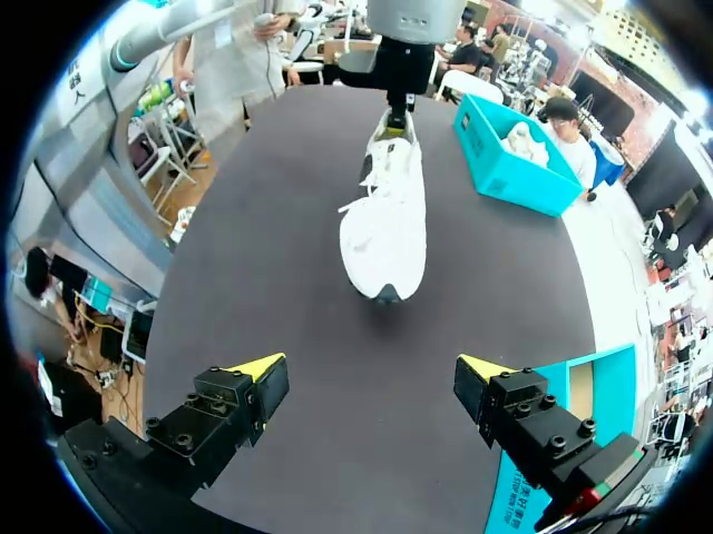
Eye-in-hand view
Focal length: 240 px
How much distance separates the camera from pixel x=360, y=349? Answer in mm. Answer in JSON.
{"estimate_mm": 328}
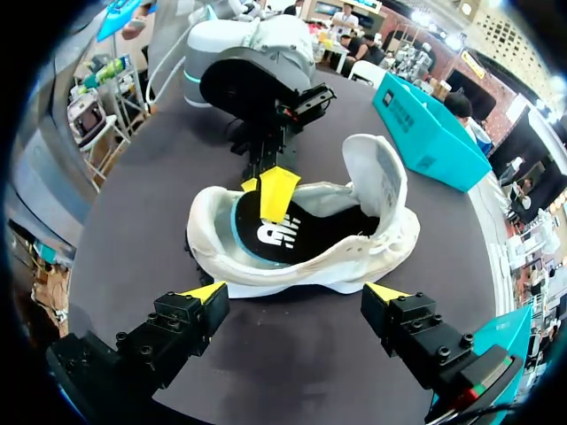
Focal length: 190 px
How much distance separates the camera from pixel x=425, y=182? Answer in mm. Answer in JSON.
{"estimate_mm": 373}
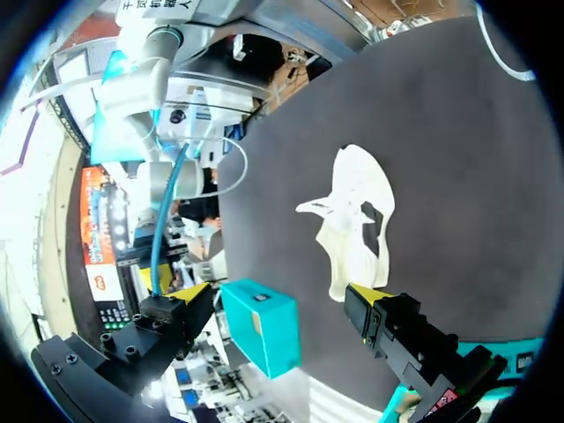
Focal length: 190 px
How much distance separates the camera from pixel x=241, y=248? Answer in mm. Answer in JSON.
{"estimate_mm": 870}
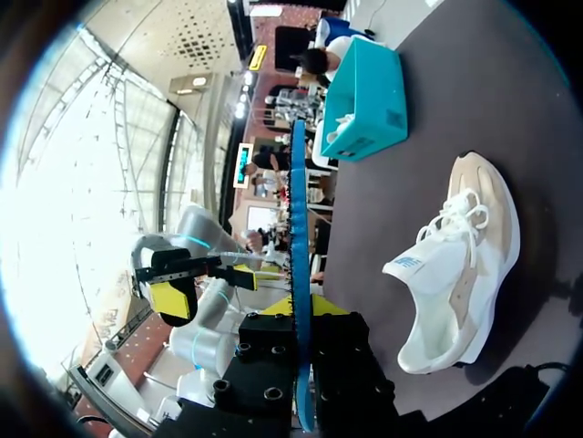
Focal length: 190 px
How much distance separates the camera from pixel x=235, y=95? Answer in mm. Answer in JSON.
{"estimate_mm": 5105}
